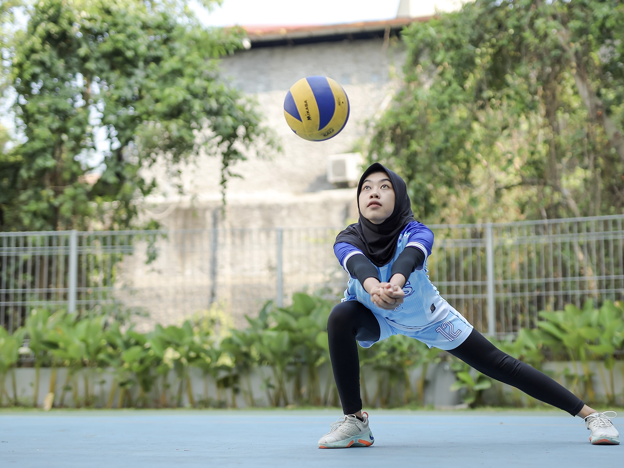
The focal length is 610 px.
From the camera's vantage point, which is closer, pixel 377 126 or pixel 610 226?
pixel 610 226

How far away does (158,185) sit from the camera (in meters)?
8.75

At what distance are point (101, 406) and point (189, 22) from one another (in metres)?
5.58

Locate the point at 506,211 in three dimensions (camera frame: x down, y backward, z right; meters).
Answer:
(-0.34, -9.24, 2.96)

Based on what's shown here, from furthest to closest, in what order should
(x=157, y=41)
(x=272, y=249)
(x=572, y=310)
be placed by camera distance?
(x=157, y=41)
(x=272, y=249)
(x=572, y=310)

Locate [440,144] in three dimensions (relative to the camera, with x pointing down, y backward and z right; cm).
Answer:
(-118, -800, 170)

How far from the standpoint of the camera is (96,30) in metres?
8.49

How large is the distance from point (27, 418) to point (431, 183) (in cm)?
559

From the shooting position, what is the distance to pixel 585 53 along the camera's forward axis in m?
7.83

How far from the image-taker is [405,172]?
8364mm

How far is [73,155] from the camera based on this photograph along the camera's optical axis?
27.5 feet

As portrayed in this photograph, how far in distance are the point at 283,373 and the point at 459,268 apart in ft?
7.68

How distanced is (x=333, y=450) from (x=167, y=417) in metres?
3.18

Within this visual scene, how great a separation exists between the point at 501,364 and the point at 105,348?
5.04m

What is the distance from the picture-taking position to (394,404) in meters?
6.63

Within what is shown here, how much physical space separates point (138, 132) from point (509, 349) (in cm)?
540

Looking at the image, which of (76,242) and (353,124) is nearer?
(76,242)

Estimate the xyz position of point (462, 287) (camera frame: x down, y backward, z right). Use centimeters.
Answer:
(62, -697, 173)

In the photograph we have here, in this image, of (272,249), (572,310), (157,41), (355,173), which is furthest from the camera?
(355,173)

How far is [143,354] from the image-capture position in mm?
6662

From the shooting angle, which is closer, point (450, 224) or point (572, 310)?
point (572, 310)

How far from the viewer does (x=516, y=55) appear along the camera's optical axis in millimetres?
8345

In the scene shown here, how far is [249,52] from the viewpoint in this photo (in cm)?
1385
